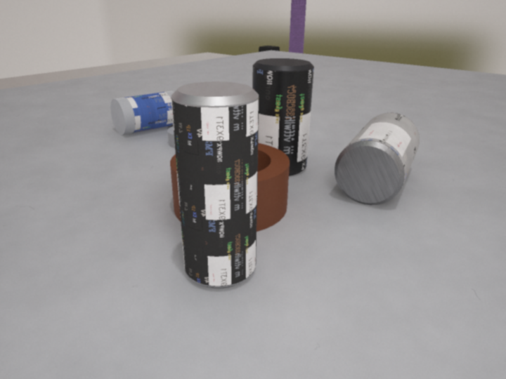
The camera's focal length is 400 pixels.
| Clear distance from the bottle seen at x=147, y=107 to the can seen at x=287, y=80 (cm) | 17.6 centimeters |
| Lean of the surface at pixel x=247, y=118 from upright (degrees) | 0 deg |
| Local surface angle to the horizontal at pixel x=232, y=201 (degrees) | 90 deg |
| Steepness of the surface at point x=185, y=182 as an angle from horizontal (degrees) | 90 deg |
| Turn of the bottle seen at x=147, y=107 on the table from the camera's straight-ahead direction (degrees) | 51 deg |
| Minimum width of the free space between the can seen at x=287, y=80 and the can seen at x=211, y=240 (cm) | 14.9 centimeters |
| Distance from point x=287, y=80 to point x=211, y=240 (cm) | 21.5 centimeters |
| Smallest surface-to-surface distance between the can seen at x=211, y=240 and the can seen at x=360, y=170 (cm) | 13.1 centimeters |
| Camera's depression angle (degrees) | 26 deg |
